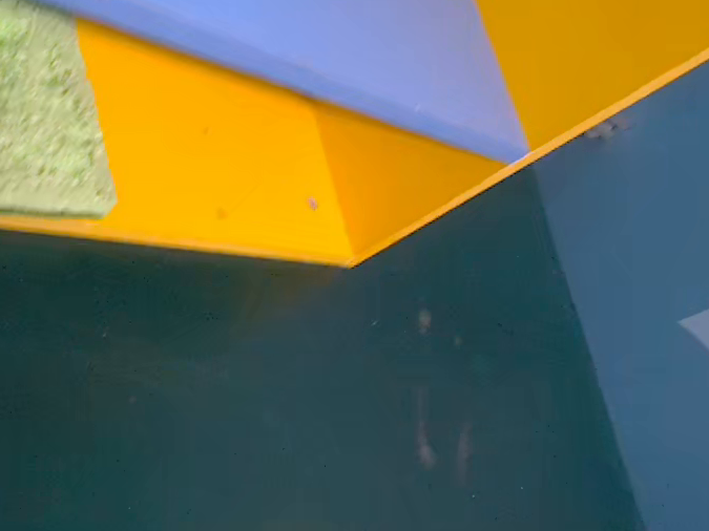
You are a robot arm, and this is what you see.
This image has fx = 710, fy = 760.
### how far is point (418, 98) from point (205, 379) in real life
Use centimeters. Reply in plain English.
The 3D distance between point (205, 379) and point (418, 98) comes to 16.6 cm.

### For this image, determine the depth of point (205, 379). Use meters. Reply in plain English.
The camera is separated from point (205, 379) by 0.357 m.

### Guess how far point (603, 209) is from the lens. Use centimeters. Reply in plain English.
Along the camera's viewing axis, point (603, 209) is 81.9 cm out.

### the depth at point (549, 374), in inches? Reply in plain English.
The depth of point (549, 374) is 26.8 in.

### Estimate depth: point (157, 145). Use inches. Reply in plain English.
Relative to the camera, point (157, 145) sits at a depth of 14.9 in.

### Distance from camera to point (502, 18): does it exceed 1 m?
no

